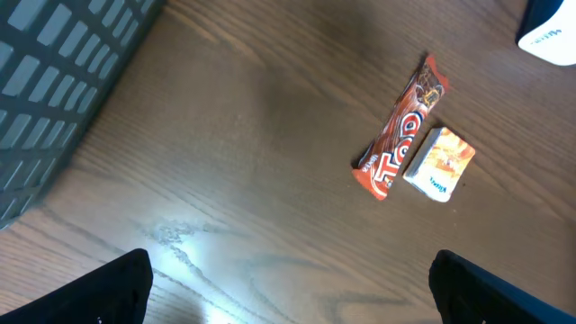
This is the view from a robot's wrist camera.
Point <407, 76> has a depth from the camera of 0.36 metres.
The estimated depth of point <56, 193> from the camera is 0.30 metres.
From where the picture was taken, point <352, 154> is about 0.35 metres away.
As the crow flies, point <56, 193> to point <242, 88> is 0.23 metres.
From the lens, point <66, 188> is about 0.30 metres away.
